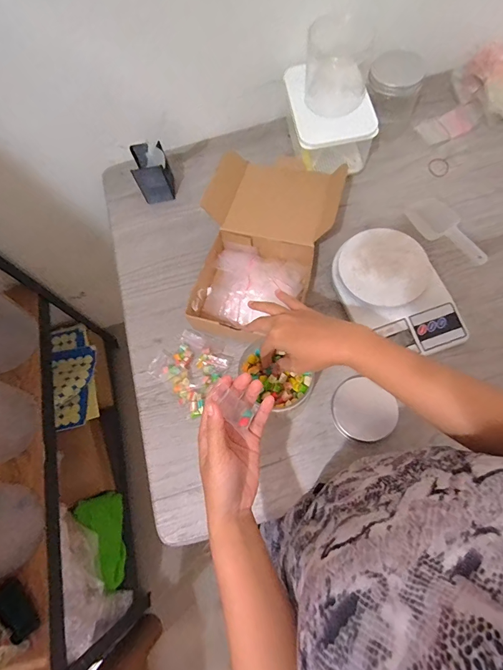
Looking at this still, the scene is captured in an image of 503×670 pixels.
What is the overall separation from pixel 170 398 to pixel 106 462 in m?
0.767

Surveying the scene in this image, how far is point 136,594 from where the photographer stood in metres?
1.126

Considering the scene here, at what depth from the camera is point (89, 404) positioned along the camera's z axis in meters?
1.166

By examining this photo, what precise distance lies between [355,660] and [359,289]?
0.439 meters

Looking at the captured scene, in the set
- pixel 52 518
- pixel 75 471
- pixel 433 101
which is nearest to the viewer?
pixel 433 101

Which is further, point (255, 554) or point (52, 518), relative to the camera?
point (52, 518)

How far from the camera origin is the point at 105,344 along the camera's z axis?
1273 mm

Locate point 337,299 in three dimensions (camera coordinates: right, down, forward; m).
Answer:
(0.140, -0.059, 0.572)

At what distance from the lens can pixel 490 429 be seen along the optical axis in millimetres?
327

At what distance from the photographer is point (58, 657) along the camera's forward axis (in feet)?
2.274

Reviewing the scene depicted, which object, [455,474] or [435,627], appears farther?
[455,474]

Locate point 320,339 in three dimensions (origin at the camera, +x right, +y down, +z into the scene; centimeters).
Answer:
(7.0, 0.4, 35.6)

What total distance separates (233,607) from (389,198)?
0.636 m

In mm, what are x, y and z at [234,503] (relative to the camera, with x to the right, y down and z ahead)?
(-15, 157, 326)

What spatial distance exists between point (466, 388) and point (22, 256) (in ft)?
3.396

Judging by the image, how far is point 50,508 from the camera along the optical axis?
80.5cm

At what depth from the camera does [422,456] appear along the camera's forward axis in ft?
1.205

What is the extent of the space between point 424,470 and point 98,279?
108.2cm

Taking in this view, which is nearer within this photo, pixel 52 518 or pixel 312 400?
pixel 312 400

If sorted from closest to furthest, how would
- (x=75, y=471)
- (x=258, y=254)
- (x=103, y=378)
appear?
(x=258, y=254)
(x=75, y=471)
(x=103, y=378)

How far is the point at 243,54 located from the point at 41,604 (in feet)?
3.768

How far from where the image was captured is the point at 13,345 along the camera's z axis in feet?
2.840

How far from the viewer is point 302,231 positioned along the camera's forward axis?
579 millimetres
